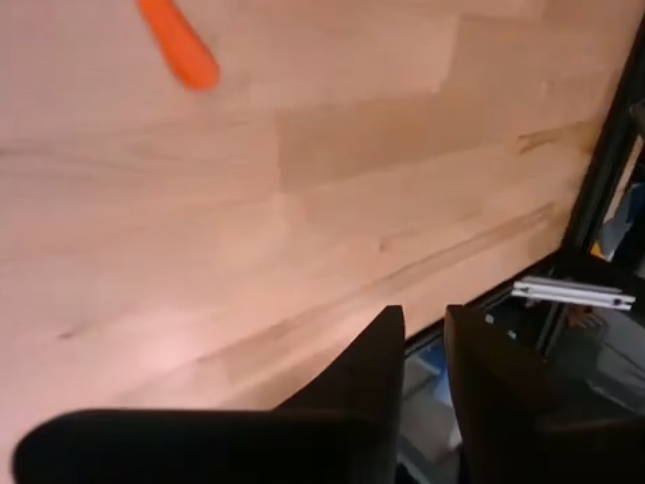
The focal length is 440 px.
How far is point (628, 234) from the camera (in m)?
0.80
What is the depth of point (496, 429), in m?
0.07
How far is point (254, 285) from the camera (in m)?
0.26
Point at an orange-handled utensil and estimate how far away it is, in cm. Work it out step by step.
Location: (178, 43)
Opposite edges: (160, 52), (196, 32)
Apparent size = sqrt((196 - 160)^2 + (52 - 32)^2) = 41 px
Actual size ≈ 1.6 cm
Depth = focal length * actual size / apparent size = 440 * 1.6 / 41 = 17.2 cm
